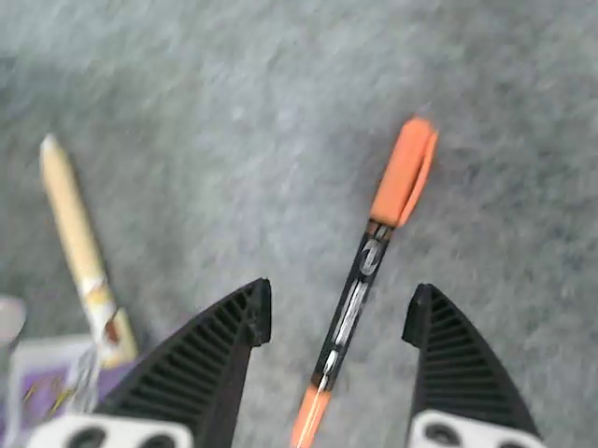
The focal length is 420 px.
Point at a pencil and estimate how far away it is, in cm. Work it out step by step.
Location: (79, 242)
Opposite edges: (47, 135), (121, 363)
Apparent size = sqrt((121 - 47)**2 + (363 - 135)**2) = 240 px
Real size ~ 11.7 cm
Distance from the camera = focal length * real size / apparent size = 420 * 11.7 / 240 = 20.5 cm
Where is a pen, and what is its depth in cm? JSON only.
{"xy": [368, 271], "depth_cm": 18.1}
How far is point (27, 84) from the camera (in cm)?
21.2
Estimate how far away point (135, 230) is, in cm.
20.1
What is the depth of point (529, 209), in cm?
17.3
